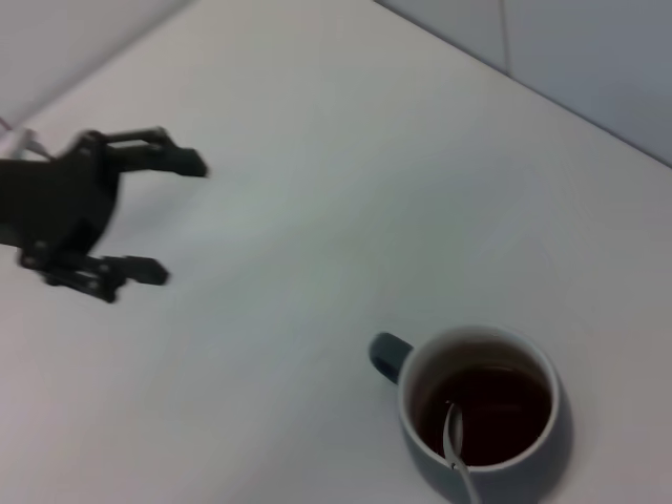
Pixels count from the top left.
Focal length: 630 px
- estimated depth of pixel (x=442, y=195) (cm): 49.7
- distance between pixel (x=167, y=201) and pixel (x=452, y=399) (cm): 32.8
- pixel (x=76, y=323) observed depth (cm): 53.7
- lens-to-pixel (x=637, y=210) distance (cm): 44.2
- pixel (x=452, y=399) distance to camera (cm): 39.4
